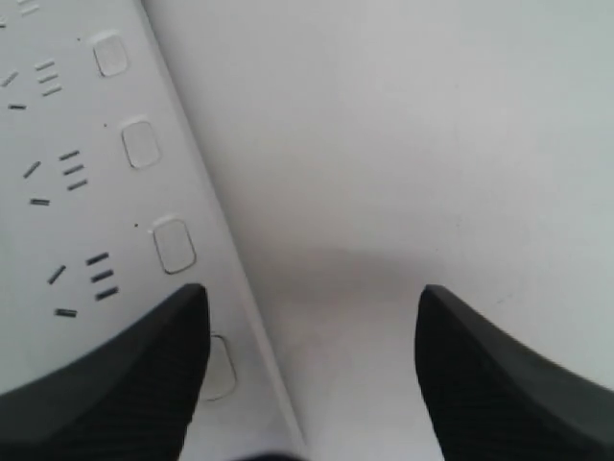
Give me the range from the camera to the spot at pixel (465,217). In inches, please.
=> 7.1
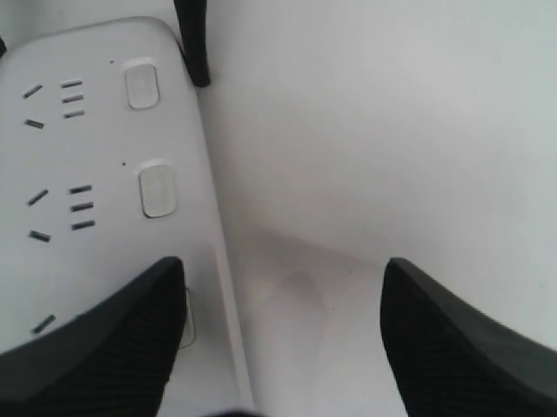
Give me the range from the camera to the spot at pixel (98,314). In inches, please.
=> 3.3
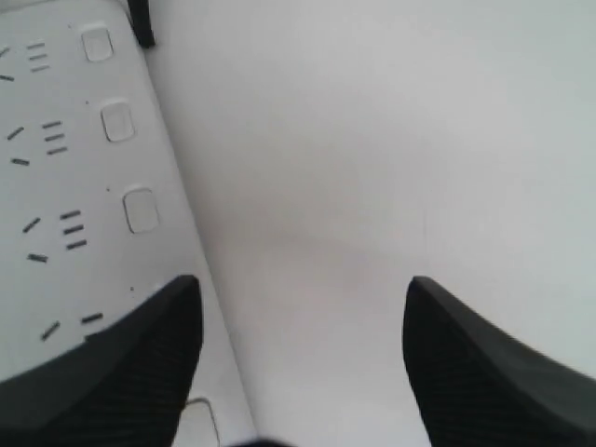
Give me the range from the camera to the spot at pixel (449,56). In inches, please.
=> 9.4
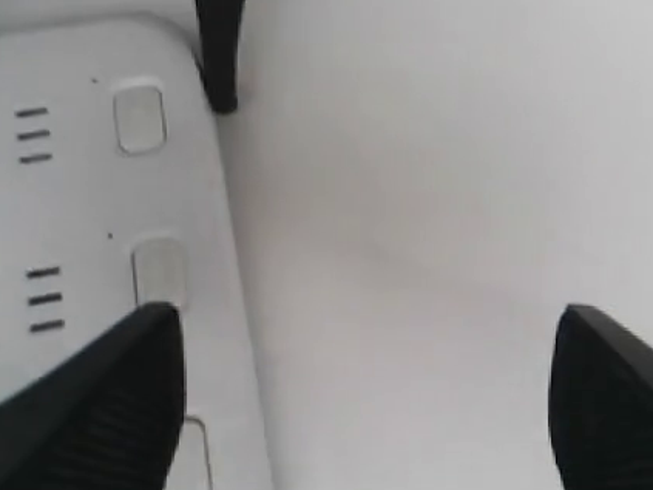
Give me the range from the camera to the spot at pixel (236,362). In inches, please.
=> 6.9
